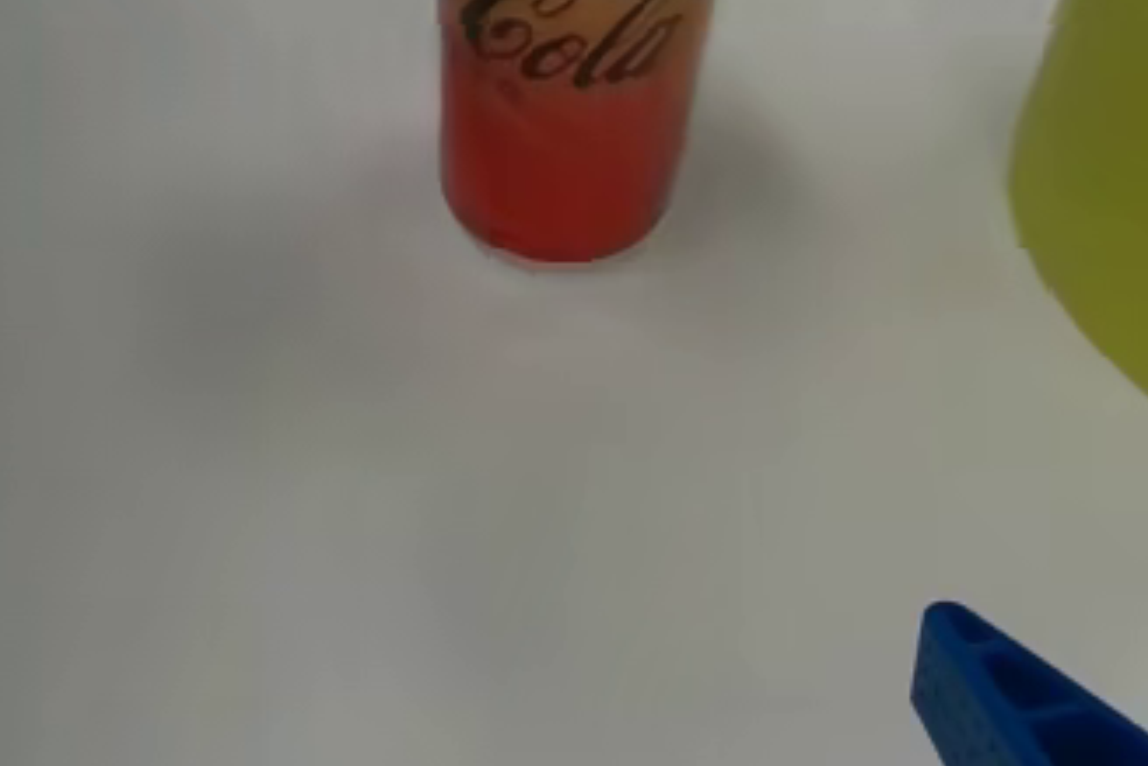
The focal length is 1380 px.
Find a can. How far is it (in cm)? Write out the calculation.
Location: (579, 12)
Edge pixels: (439, 8), (712, 8)
Span in pixels = 712 - 439 = 273 px
True span ≈ 6.1 cm
Distance = focal length × true span / span in pixels = 1380 × 6.1 / 273 = 30.8 cm
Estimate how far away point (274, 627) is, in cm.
31.5
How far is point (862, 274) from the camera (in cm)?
37.3
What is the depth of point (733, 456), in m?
0.341
